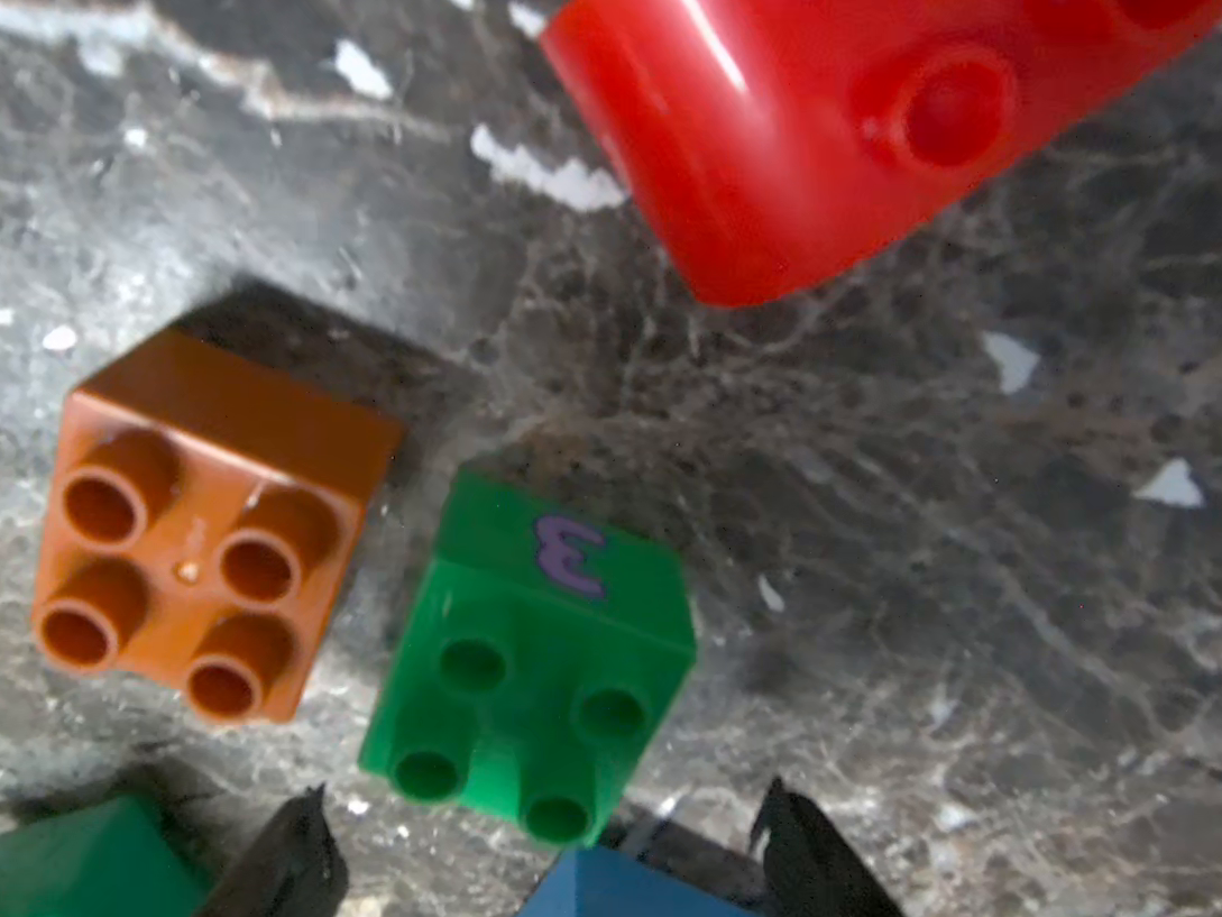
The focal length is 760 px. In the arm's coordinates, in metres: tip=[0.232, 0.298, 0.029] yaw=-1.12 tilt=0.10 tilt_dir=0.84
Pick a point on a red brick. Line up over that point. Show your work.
Red brick: at (890, 6)
Where the gripper would land: (542, 825)
Offset right in the image ≈ 0.027 m
Offset up in the image ≈ 0.087 m
Image right, in the arm's axes = (cos(yaw), sin(yaw)) = (cos(-1.12), sin(-1.12)) = (0.436, -0.900)
Image up, in the arm's axes = (-sin(yaw), cos(yaw)) = (0.900, 0.436)
Move = offset right · image right + offset up · image up = 0.027 · (0.436, -0.900) + 0.087 · (0.900, 0.436) = (0.090, 0.014) m
Target = tip + move = (0.232, 0.298) + (0.090, 0.014) = (0.322, 0.312) m
Distance to move = √(0.090² + 0.014²) = 0.091 m
Lined up to begin with (within 0.02 m)? 0.091 ≥ 0.02, so no
